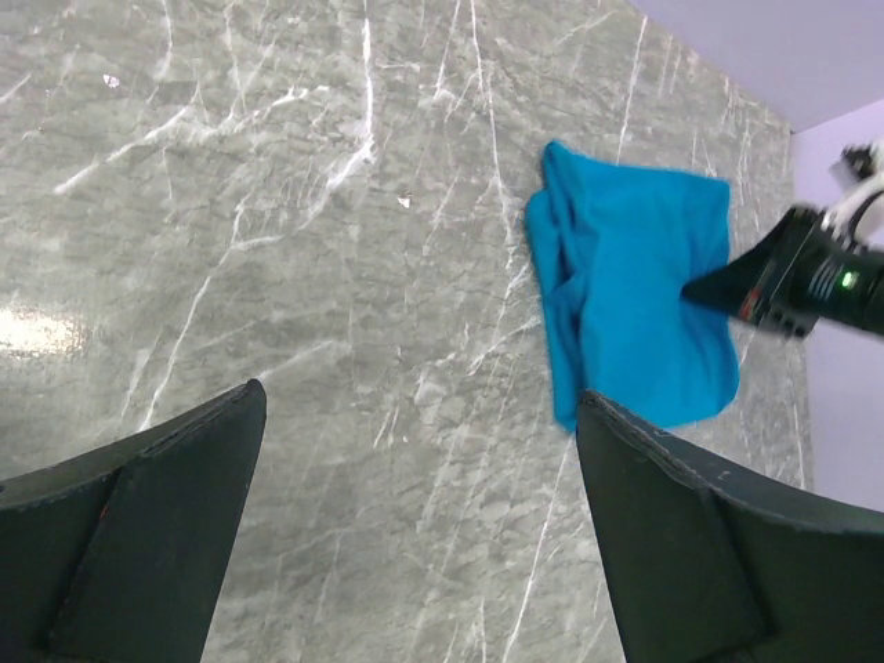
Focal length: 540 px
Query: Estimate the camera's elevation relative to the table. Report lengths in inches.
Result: 12.0
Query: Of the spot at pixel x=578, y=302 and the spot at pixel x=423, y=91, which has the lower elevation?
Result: spot at pixel x=423, y=91
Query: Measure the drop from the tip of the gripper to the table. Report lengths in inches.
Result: 7.0
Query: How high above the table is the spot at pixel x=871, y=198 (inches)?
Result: 6.6
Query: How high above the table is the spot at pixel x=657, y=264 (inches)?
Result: 0.7
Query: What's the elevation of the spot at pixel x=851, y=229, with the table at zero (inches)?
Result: 6.0
